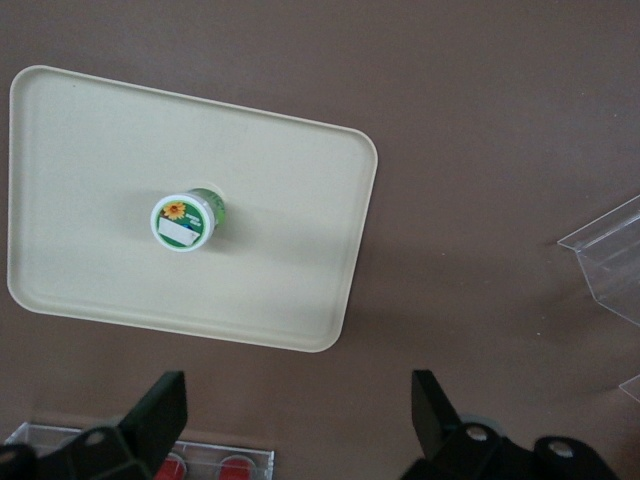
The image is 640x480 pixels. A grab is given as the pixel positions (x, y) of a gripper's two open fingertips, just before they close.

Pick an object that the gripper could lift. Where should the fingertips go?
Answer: [[167, 184], [212, 249]]

